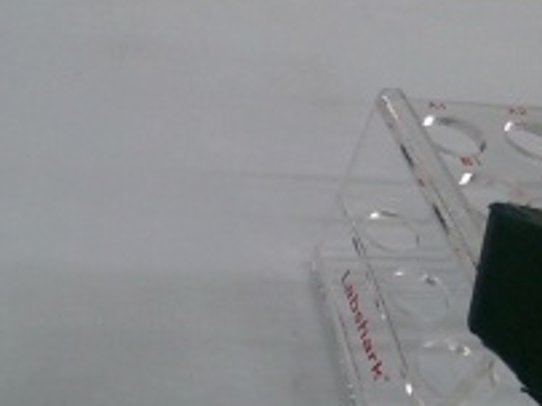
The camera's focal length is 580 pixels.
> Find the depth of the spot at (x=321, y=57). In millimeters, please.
about 329 millimetres
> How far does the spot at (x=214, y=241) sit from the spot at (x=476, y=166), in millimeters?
about 94 millimetres
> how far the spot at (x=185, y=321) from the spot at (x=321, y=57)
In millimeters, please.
about 193 millimetres
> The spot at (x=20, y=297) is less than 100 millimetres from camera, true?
no
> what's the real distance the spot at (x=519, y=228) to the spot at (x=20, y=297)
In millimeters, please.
about 145 millimetres
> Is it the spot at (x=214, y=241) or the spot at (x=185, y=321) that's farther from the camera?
the spot at (x=214, y=241)
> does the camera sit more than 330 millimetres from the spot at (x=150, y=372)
no
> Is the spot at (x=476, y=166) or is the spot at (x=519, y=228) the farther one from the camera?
the spot at (x=476, y=166)
